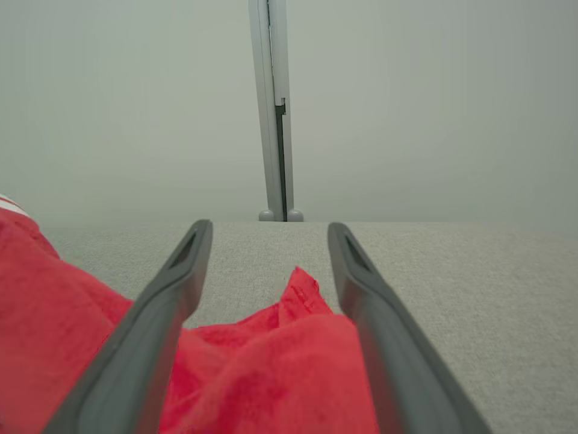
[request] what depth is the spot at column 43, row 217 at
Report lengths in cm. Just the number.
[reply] 80.5
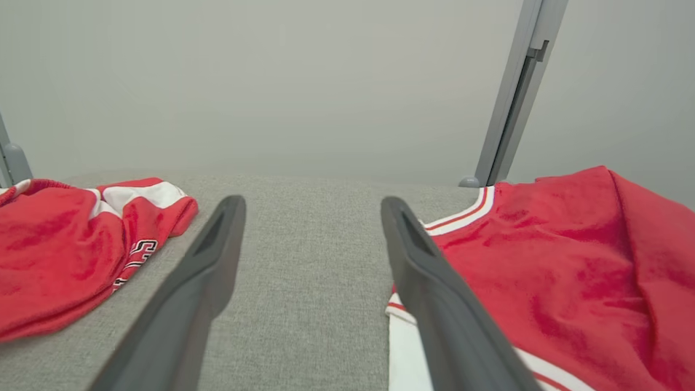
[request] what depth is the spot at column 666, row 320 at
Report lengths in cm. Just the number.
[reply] 21.8
